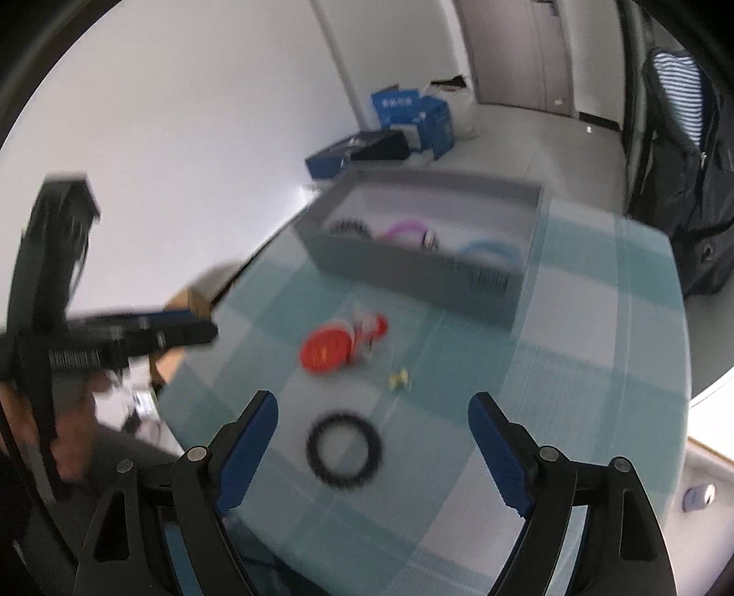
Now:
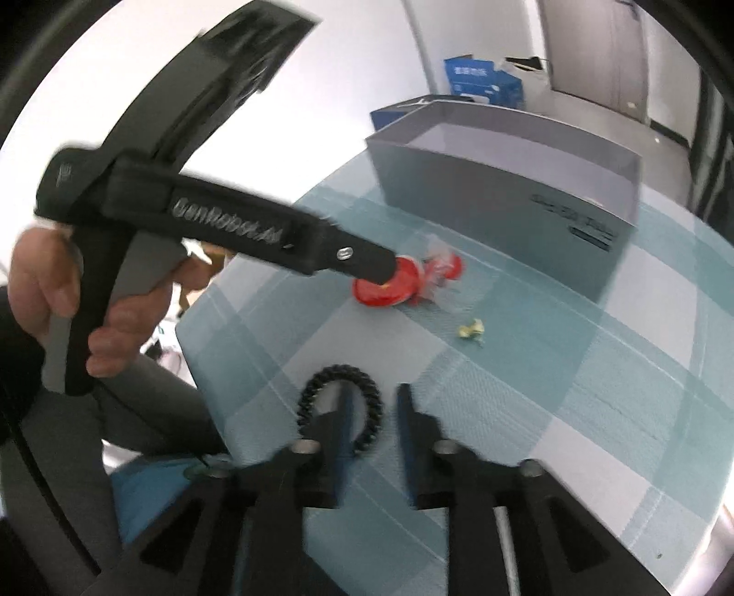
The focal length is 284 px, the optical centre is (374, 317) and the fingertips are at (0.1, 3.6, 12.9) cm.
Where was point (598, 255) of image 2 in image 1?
[497, 301]
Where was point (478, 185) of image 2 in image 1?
[390, 257]
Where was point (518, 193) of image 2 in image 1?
[422, 262]
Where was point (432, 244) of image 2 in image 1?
[358, 311]
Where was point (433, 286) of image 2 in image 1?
[364, 347]
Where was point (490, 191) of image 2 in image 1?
[401, 261]
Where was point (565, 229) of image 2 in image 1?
[466, 284]
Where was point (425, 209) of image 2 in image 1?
[353, 274]
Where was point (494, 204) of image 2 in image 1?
[406, 269]
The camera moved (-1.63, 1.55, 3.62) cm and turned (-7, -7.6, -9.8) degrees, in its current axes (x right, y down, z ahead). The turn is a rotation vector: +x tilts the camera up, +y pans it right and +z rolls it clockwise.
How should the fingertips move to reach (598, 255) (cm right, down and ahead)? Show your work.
Same point in image 1: (497, 301)
Lens distortion: too large to triangulate
Depth by eye ≈ 11.0 cm
Right of the camera ≈ 11.6 cm
Down from the camera ≈ -3.2 cm
From the fingertips = (right, down, depth) - fingertips = (11.6, -3.2, 11.0) - (0.1, 3.6, 12.9) = (11.5, -6.8, -1.9) cm
Between the fingers? no
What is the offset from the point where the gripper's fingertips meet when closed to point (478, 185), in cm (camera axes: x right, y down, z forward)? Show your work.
Same point in image 1: (390, 257)
Lens distortion: too large to triangulate
Depth by eye ≈ 14.2 cm
Right of the camera ≈ 6.0 cm
Down from the camera ≈ -7.6 cm
From the fingertips = (right, down, depth) - fingertips = (6.0, -7.6, 14.2) - (0.1, 3.6, 12.9) = (5.9, -11.2, 1.3) cm
Between the fingers? no
